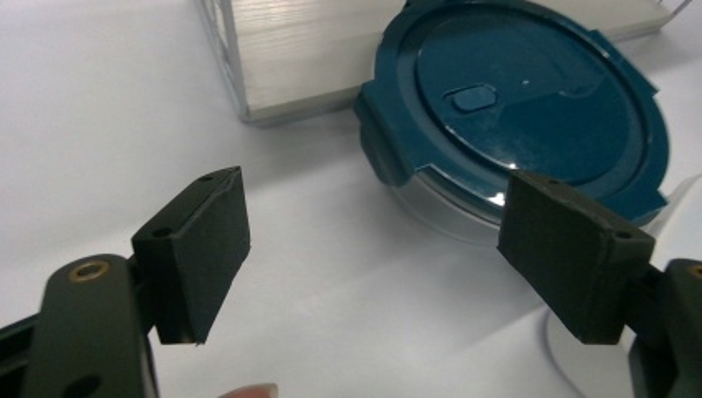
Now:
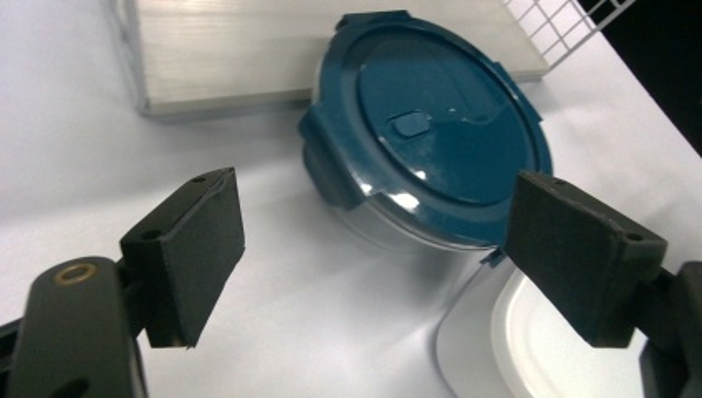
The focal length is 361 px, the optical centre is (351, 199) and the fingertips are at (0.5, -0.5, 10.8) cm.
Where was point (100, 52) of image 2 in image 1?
[208, 74]
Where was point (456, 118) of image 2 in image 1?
[530, 91]
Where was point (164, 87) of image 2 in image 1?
[260, 94]
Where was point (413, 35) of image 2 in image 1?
[482, 10]
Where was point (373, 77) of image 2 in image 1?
[432, 54]
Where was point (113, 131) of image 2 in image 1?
[220, 141]
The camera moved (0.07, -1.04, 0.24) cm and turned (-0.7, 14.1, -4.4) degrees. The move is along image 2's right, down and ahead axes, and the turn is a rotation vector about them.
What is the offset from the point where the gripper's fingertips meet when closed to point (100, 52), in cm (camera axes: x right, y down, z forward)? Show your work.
Match in image 1: (208, 74)
Lens distortion: small
With the camera's turn undone = (208, 74) rotated by (0.7, -14.1, 4.4) degrees = (103, 35)
Parallax in y = 35 − 52 = -17 px
Pixels from centre = 35 − 199 = -164 px
Depth = (focal length × move down − pixels from centre × move ahead) ÷ parallax = (361 × (-1.04) − (-164) × 0.24) ÷ (-17) = (-375.44 − (-39.36)) ÷ (-17) = -336.08 ÷ (-17) = 19.8 cm
Right of the camera ≈ -14.0 cm
Down from the camera ≈ -8.2 cm
From the fingertips = (right, down, depth) − fingertips = (-14.0, -8.2, 19.8) − (0.5, -0.5, 10.8) = (-14.5, -7.7, 9.0) cm
Between the fingers? no
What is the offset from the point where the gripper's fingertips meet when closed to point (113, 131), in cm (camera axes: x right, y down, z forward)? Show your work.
Match in image 1: (220, 141)
Lens distortion: small
With the camera's turn undone = (220, 141) rotated by (0.7, -14.1, 4.4) degrees = (113, 113)
Parallax in y = 113 − 131 = -18 px
Pixels from centre = 113 − 199 = -86 px
Depth = (focal length × move down − pixels from centre × move ahead) ÷ parallax = (361 × (-1.04) − (-86) × 0.24) ÷ (-18) = (-375.44 − (-20.64)) ÷ (-18) = -354.8 ÷ (-18) = 19.7 cm
Right of the camera = (x − centre x) × depth ÷ focal length = (113 − 351) × 19.7 ÷ 361 = -13.0 cm
Down from the camera = (y − centre y) × depth ÷ focal length = (131 − 199) × 19.7 ÷ 361 = -3.7 cm
From the fingertips = (right, down, depth) − fingertips = (-13.0, -3.7, 19.7) − (0.5, -0.5, 10.8) = (-13.5, -3.2, 8.9) cm
Between the fingers? no
